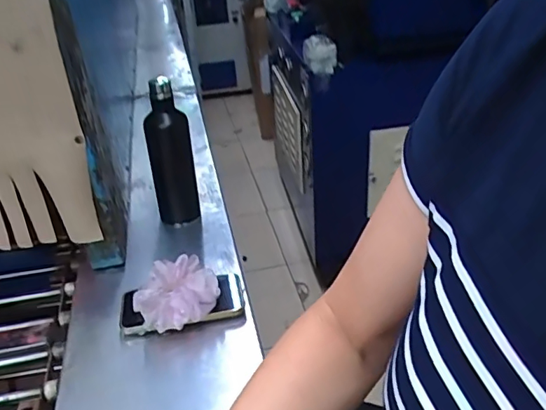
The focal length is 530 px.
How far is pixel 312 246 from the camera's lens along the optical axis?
1872mm

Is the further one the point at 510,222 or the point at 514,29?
the point at 514,29

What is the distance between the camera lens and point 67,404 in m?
0.611

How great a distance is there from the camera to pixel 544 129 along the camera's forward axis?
0.237m

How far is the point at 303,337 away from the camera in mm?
418

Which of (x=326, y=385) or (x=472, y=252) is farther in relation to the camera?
(x=326, y=385)

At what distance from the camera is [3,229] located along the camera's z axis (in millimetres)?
718

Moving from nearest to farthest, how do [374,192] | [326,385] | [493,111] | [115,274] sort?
[493,111] → [326,385] → [115,274] → [374,192]

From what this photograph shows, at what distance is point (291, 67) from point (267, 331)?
1.013 metres

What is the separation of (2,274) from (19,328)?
0.548ft

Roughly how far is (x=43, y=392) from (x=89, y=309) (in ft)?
0.455

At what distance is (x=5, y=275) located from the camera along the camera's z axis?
0.903 metres

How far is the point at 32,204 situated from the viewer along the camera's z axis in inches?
28.81

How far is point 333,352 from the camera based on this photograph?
1.329 ft

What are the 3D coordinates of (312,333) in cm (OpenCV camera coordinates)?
(3.1, 10.1, 41.7)

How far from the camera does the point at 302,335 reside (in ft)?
1.378

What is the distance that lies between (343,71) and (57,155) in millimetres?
1119

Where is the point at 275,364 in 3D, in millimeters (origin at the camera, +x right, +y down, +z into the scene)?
(2, 125, 413)

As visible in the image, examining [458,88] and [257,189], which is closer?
[458,88]

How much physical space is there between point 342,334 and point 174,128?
0.594m

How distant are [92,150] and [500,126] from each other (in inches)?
23.70

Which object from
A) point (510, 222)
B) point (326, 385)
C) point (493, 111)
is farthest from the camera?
point (326, 385)

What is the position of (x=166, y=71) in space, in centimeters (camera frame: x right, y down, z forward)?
(-52.2, -65.4, 257.2)
